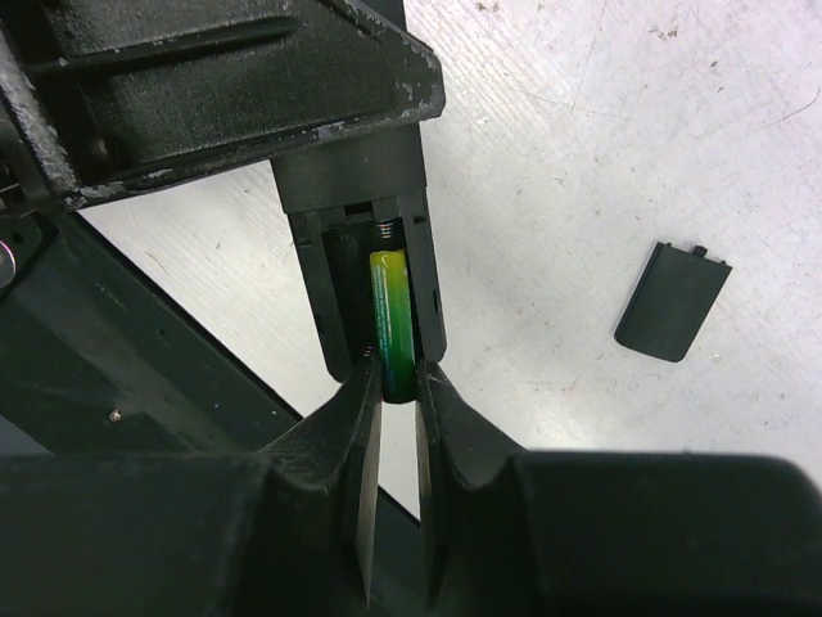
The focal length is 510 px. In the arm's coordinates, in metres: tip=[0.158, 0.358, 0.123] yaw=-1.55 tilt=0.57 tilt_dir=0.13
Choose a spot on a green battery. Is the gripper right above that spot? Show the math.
Green battery: at (389, 266)
Where the gripper would land: (398, 370)
Offset right in the picture ≈ -0.002 m
Offset up in the picture ≈ 0.032 m
Picture right, in the arm's axes = (cos(yaw), sin(yaw)) = (cos(-1.55), sin(-1.55)) = (0.021, -1.000)
Picture up, in the arm's axes = (-sin(yaw), cos(yaw)) = (1.000, 0.021)
Move = offset right · picture right + offset up · picture up = -0.002 · (0.021, -1.000) + 0.032 · (1.000, 0.021) = (0.032, 0.003) m
New position = tip + move = (0.158, 0.358) + (0.032, 0.003) = (0.190, 0.361) m
Distance to move = √(0.032² + 0.003²) = 0.032 m
Lined up (within 0.02 m)? 0.032 ≥ 0.02, so no
